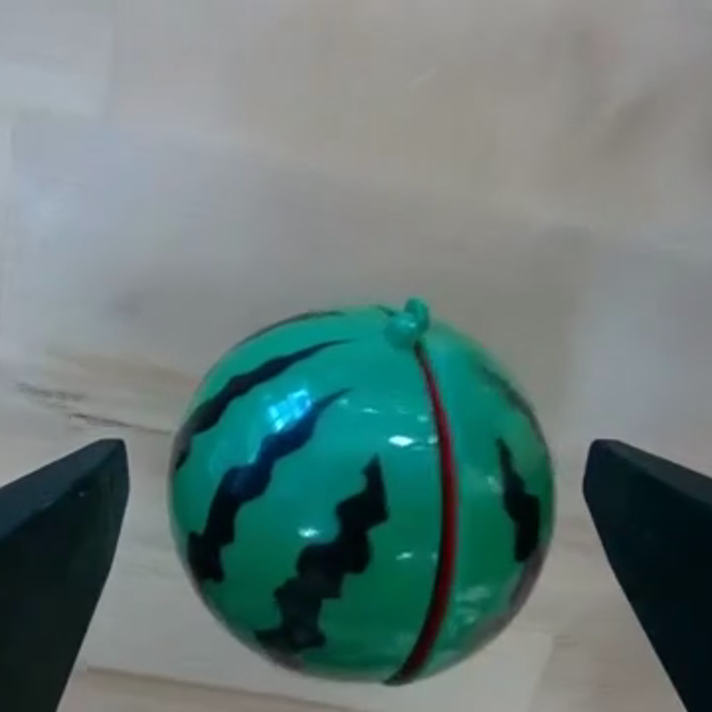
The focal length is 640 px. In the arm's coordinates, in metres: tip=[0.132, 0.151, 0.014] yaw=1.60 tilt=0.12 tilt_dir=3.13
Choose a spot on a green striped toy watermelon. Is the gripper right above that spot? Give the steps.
Green striped toy watermelon: at (356, 493)
Where the gripper would land: (372, 474)
Error right in the image ~ -0.005 m
Error up in the image ~ 0.007 m, after correcting for the viewing angle (in raw pixels, the point is below the landing spot)
Image right, in the arm's axes = (cos(yaw), sin(yaw)) = (cos(1.60), sin(1.60)) = (-0.029, 1.000)
Image up, in the arm's axes = (-sin(yaw), cos(yaw)) = (-1.000, -0.029)
Move = error right * image right + error up * image up = -0.005 * (-0.029, 1.000) + 0.007 * (-1.000, -0.029) = (-0.007, -0.005) m
New position = tip + move = (0.132, 0.151) + (-0.007, -0.005) = (0.125, 0.146) m
Length of the move = sqrt((-0.007)**2 + (-0.005)**2) = 0.009 m
Lined up (within 0.02 m)? 0.009 < 0.02, so yes
